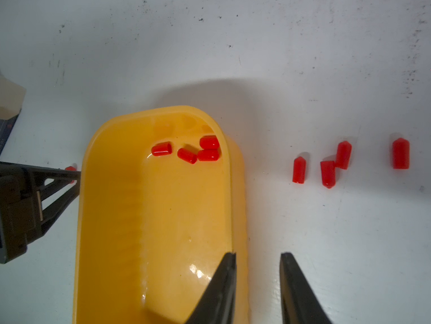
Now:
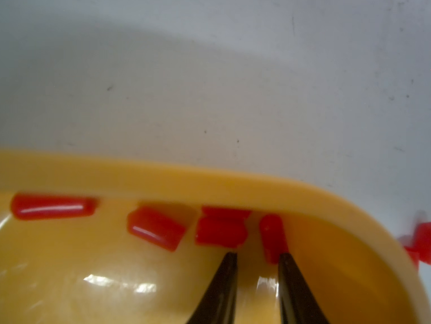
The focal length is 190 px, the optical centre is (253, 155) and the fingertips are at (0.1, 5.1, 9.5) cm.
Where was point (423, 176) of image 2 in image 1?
[338, 112]
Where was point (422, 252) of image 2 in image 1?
[340, 162]
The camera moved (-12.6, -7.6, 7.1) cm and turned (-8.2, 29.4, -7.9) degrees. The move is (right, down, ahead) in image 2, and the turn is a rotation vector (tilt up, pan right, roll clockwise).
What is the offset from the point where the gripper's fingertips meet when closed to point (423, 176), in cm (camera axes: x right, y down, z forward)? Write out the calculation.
In image 1: (338, 112)
Lens distortion: small
Corrected for the turn = (338, 112) rotated by (8.2, -29.4, 7.9) degrees = (243, 92)
Parallax in x = 243 - 423 = -180 px
Pixels from centre = 243 - 253 = -10 px
Depth = (focal length * move right - pixels from centre * move ahead) / parallax = (190 * (-12.6) - (-10) * 7.1) / (-180) = (-2394 - (-71)) / (-180) = -2323 / (-180) = 12.9 cm
Right of the camera = (x - centre x) * depth / focal length = (423 - 253) * 12.9 / 190 = 11.5 cm
Down from the camera = (y - centre y) * depth / focal length = (176 - 155) * 12.9 / 190 = 1.4 cm
Offset = (right, down, depth) - fingertips = (11.5, 1.4, 12.9) - (0.1, 5.1, 9.5) = (11.4, -3.7, 3.4) cm
Would the fingertips close on that exact spot? no
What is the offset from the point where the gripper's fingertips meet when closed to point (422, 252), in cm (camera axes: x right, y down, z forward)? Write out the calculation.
In image 1: (340, 162)
Lens distortion: small
Corrected for the turn = (340, 162) rotated by (8.2, -29.4, 7.9) degrees = (237, 139)
Parallax in x = 237 - 422 = -185 px
Pixels from centre = 237 - 253 = -16 px
Depth = (focal length * move right - pixels from centre * move ahead) / parallax = (190 * (-12.6) - (-16) * 7.1) / (-185) = (-2394 - (-113.6)) / (-185) = -2280.4 / (-185) = 12.3 cm
Right of the camera ≈ 11.0 cm
Down from the camera ≈ 5.9 cm
Offset = (right, down, depth) - fingertips = (11.0, 5.9, 12.3) - (0.1, 5.1, 9.5) = (10.9, 0.8, 2.8) cm
Would the fingertips close on that exact spot? no
